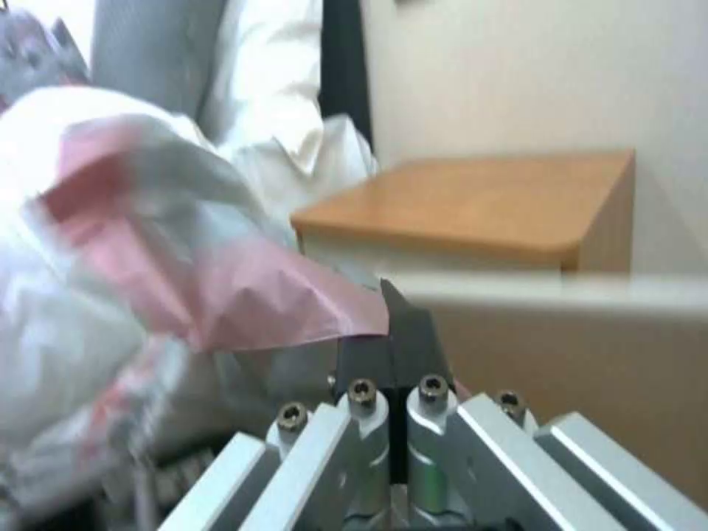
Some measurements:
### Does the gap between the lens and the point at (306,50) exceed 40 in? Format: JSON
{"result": false}

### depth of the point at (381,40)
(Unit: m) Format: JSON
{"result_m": 0.740}

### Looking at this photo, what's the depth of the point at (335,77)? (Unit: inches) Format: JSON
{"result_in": 29.8}

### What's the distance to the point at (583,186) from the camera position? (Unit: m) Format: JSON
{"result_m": 0.415}

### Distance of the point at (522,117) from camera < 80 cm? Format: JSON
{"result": true}

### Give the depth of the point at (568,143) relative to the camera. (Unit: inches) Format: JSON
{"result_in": 22.2}

